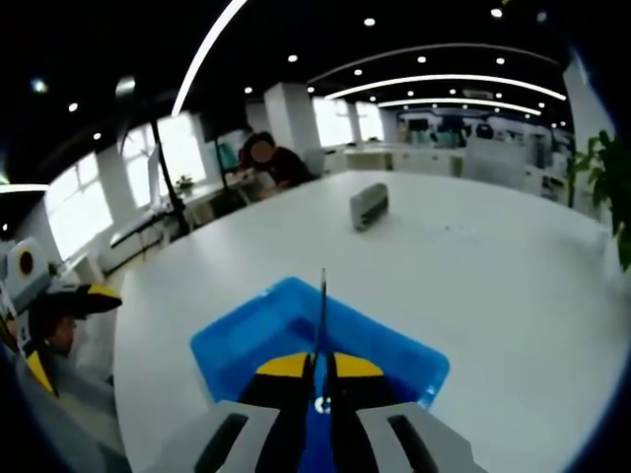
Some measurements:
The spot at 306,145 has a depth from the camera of 3.57 m.
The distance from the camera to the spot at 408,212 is 0.45 m.
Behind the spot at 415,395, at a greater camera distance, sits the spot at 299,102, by 3.07 m.
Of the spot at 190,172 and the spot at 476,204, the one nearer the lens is the spot at 476,204.
